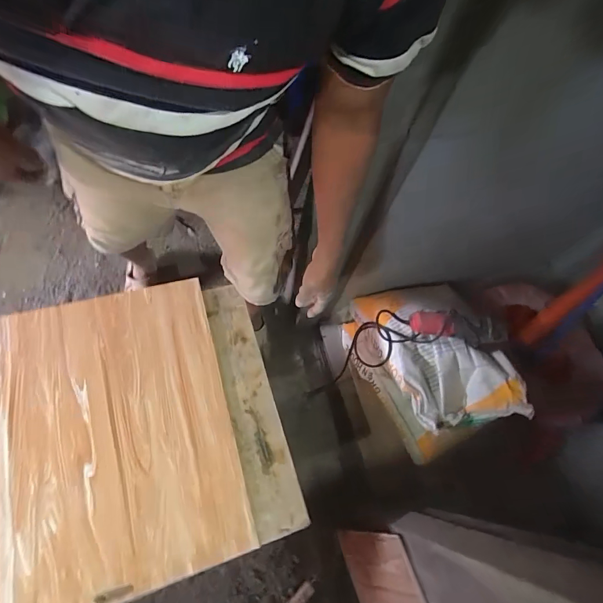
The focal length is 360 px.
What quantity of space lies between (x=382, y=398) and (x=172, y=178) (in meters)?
0.986

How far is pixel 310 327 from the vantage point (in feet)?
4.452

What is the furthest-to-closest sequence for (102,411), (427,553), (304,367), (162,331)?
(304,367) > (162,331) > (102,411) > (427,553)

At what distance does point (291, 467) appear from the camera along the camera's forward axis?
0.798 meters

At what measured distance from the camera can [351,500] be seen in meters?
1.153

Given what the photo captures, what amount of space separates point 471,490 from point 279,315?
903 millimetres

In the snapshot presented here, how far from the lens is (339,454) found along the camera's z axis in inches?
48.46

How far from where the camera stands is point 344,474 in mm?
1198

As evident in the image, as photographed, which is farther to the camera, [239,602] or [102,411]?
[239,602]

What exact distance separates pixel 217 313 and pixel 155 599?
0.805m

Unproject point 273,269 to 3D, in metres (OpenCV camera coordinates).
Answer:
(-0.064, -0.073, 0.806)

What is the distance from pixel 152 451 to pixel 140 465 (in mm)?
32

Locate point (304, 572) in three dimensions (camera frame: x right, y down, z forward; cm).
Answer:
(0.9, 79.0, 104.1)

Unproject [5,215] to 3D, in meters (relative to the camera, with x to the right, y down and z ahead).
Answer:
(-1.180, -0.341, 1.423)

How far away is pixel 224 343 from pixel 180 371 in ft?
0.405

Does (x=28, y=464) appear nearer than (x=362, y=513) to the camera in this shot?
Yes

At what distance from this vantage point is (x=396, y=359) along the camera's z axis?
1.074 m

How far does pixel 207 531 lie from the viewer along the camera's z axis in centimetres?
71.6

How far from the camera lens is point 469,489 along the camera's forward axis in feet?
4.023

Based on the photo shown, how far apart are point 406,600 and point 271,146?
1.091 m

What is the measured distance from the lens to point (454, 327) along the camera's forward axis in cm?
105.7

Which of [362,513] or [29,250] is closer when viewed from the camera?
[362,513]

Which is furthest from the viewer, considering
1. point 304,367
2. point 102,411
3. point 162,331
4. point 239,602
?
point 304,367
